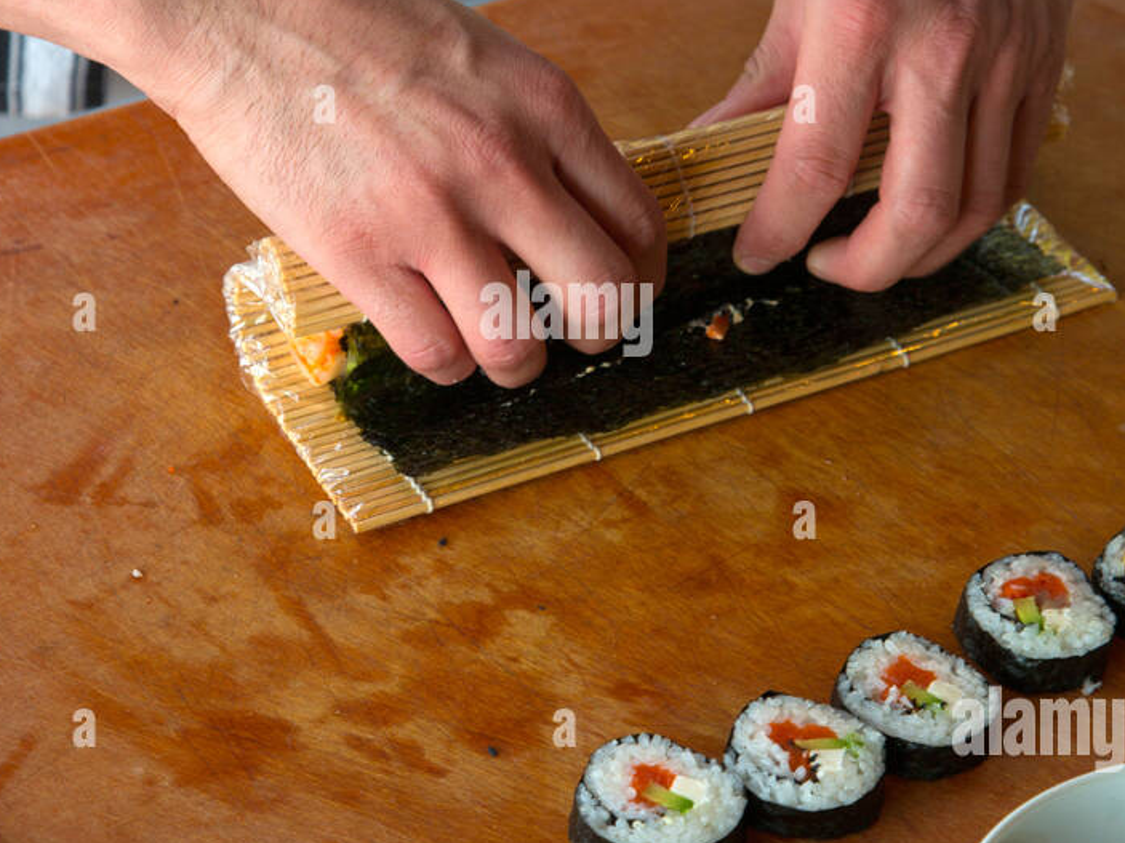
Prompt: Camera-to-sushi roll piece at column 656, row 815 range, in cm? No need to be exact. Digits only.
Response: 83

Prompt: What is the true length of the bamboo sushi rolling mat at column 693, row 210, not its size in pixels, in cm? No need to be exact. Digits only.
Response: 25

